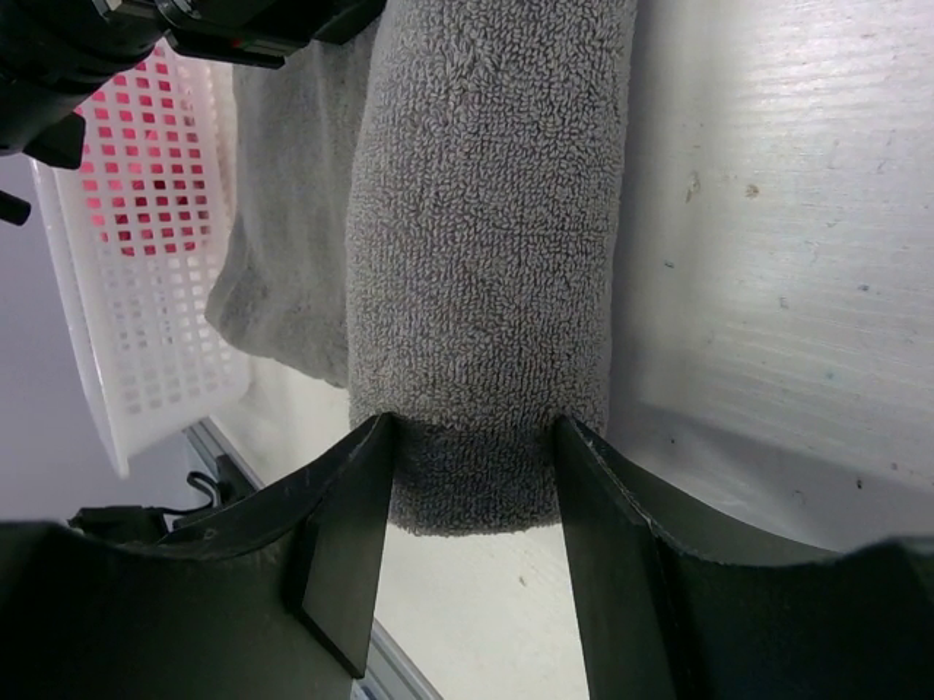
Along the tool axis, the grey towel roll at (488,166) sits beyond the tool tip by 3.5 cm.
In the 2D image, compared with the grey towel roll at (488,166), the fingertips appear lower.
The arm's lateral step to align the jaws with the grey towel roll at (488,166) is 0.3 cm to the right.
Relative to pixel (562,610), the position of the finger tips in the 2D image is higher.
